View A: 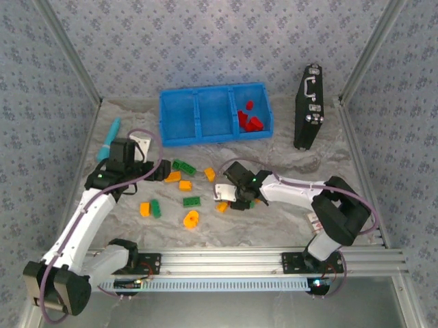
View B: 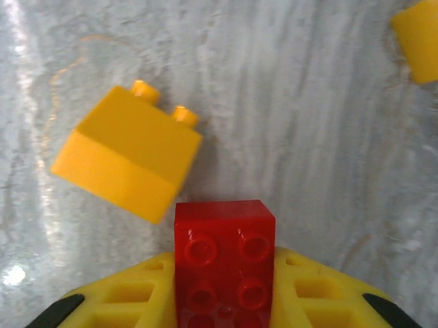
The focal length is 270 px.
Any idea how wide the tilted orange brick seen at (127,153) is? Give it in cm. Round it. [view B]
I'd say 3 centimetres.
